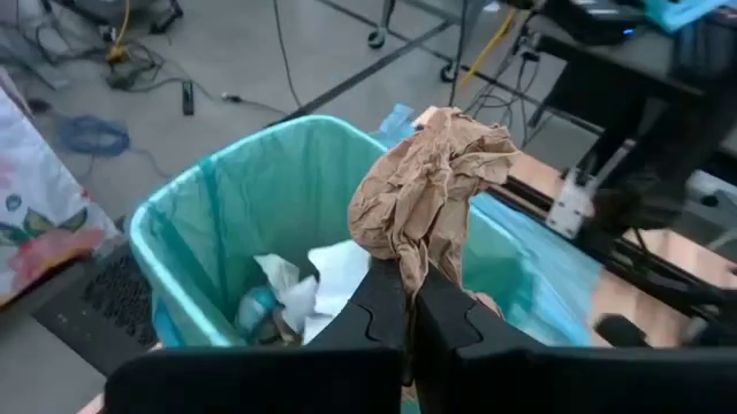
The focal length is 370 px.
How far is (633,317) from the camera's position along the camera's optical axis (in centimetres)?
56.3

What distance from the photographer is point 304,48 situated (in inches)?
101.31

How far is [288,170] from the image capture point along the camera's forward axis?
322mm

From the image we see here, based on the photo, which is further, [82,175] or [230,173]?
[82,175]

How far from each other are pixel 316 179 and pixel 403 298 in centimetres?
27.5

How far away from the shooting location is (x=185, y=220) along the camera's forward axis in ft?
0.856

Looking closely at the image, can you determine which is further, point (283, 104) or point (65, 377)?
point (283, 104)

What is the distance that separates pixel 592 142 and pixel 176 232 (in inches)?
98.11

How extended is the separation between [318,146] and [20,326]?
1.380m

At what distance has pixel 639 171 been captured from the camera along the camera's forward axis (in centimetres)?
54.1

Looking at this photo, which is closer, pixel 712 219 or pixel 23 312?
pixel 23 312

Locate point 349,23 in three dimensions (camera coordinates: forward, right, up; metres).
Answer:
(2.903, -0.170, 1.466)

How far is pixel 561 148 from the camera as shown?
2.149 m

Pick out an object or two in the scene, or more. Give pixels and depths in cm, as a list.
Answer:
- crumpled brown paper wad (432, 189): 9.9 cm

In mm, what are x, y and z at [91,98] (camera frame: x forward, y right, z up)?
(1945, -1474, 594)

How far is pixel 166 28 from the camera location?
250.4cm

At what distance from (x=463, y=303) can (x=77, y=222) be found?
133.3cm

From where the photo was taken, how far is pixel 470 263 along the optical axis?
27.9 centimetres
